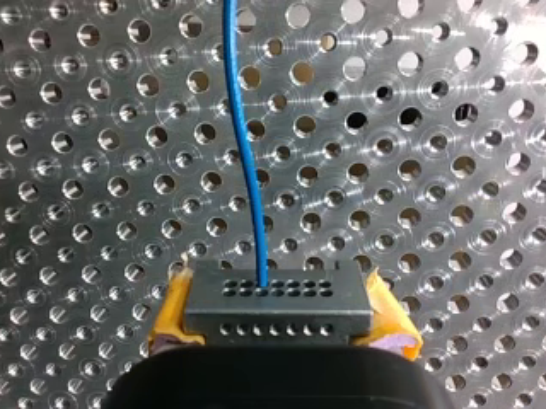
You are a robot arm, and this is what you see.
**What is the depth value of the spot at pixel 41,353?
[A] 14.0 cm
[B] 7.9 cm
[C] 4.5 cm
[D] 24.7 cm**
D

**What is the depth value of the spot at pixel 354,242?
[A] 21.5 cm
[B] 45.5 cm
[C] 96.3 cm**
A

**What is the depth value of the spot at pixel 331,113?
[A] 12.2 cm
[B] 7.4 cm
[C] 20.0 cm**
C

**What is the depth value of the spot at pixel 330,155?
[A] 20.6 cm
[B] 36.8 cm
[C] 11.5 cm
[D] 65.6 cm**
A

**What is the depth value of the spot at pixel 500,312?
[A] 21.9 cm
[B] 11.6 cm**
A

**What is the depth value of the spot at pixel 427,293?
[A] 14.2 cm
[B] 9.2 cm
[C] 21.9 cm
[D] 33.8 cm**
C

